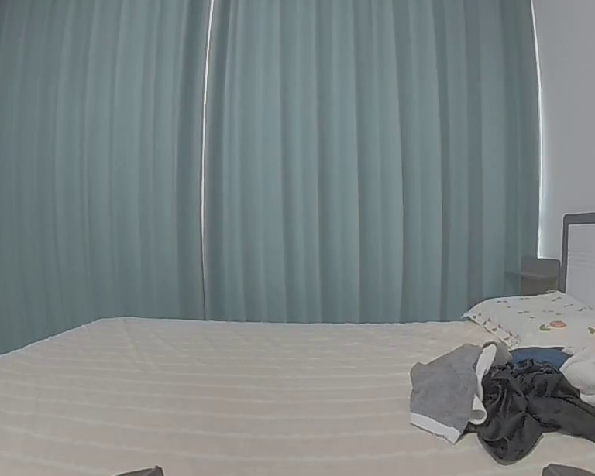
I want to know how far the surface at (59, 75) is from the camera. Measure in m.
about 2.157 meters
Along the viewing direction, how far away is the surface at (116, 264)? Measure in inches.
about 83.2 inches
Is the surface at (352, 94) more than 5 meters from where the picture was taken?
nope
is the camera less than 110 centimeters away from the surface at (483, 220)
nope
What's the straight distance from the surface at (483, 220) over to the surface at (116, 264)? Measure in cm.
about 193.3 centimeters
